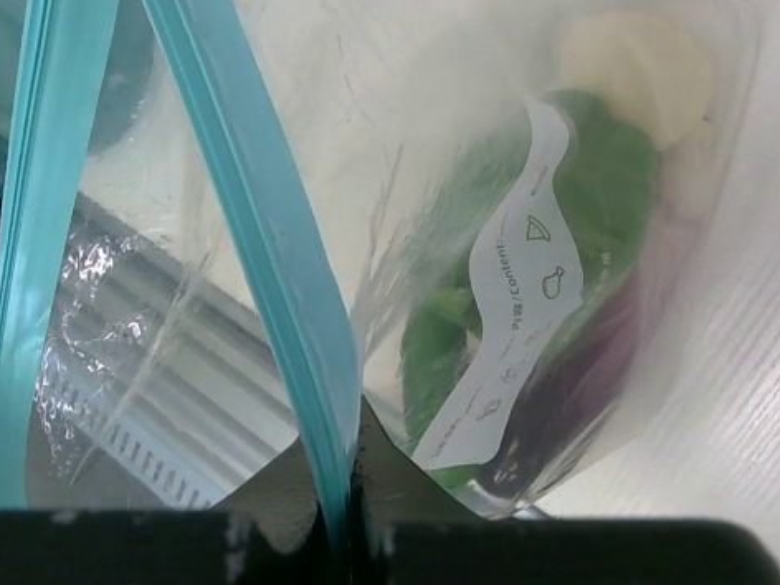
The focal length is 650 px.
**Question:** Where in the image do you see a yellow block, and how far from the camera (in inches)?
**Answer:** Can't see any yellow block

